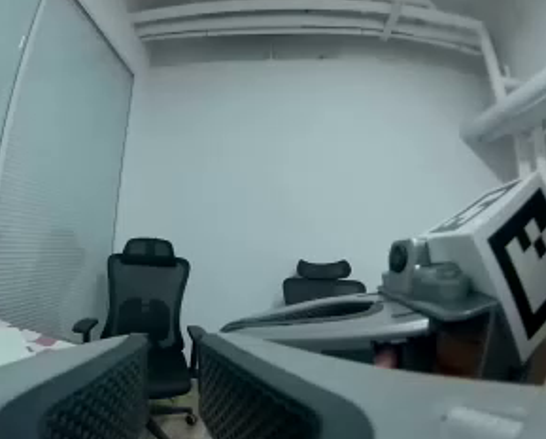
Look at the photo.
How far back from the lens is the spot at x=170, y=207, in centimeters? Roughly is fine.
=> 205 cm
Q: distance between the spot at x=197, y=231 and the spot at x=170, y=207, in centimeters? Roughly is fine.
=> 28 cm
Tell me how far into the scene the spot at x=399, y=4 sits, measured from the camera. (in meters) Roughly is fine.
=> 1.92 m
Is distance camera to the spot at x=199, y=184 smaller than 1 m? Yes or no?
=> no
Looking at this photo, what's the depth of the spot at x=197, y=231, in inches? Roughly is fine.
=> 81 in
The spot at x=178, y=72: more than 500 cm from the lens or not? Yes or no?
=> no
